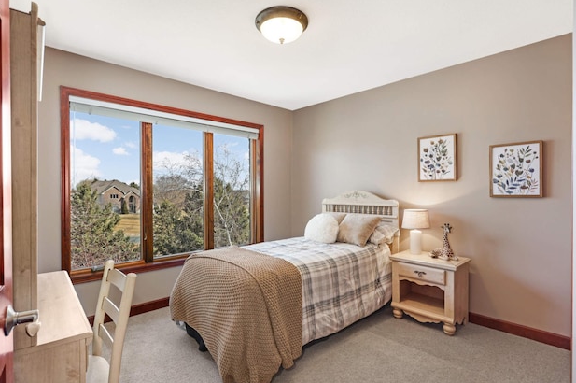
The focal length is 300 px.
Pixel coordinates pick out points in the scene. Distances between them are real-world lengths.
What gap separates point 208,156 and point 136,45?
1513 mm

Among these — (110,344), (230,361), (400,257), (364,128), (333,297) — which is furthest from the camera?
(364,128)

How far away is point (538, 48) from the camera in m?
2.66

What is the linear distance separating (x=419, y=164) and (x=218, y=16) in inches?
97.7

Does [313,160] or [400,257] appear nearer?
[400,257]

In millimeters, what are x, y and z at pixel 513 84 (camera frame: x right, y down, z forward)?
(2050, -969, 2786)

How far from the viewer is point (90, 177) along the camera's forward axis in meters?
3.01

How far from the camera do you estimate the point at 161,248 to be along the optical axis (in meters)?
3.49

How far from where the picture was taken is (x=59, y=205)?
278cm

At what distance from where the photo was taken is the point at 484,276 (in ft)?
9.69

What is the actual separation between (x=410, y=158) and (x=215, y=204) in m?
2.45

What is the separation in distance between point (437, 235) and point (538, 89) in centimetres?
159

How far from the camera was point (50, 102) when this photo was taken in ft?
8.92

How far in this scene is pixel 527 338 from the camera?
8.81 ft

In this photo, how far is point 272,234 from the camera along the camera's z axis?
452 centimetres

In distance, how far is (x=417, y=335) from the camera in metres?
2.73

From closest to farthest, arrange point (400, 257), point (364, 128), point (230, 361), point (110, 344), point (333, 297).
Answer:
1. point (110, 344)
2. point (230, 361)
3. point (333, 297)
4. point (400, 257)
5. point (364, 128)

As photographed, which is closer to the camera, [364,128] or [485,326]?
[485,326]

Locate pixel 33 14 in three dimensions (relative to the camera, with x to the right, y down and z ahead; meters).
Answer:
(-0.87, -0.60, 1.03)

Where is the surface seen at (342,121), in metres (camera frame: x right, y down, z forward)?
(0.74, -0.95, 4.16)

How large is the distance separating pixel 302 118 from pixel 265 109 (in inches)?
23.5

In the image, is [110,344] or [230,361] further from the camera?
[230,361]

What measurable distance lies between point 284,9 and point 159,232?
8.63 ft
